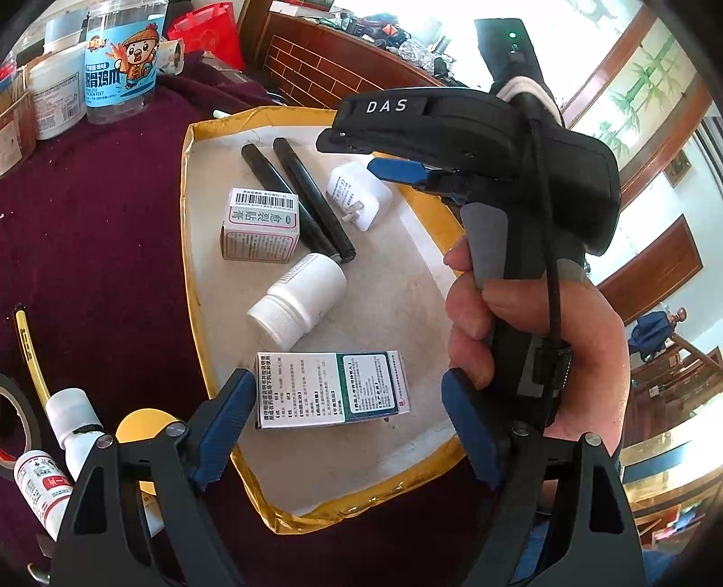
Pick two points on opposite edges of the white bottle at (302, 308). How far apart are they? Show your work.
Actual span ≈ 3.1 cm
Opposite edges: (276, 282), (317, 323)
Span in pixels = √((317 − 276)² + (323 − 282)²) = 58 px
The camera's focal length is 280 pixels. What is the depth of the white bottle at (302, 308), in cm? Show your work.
Distance = focal length × actual span / span in pixels = 280 × 3.1 / 58 = 15.0 cm
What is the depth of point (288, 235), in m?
0.160
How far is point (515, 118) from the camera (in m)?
0.068
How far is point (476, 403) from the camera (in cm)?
8.5
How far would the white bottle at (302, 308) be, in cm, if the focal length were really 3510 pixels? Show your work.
Distance = focal length × actual span / span in pixels = 3510 × 3.1 / 58 = 187.6 cm
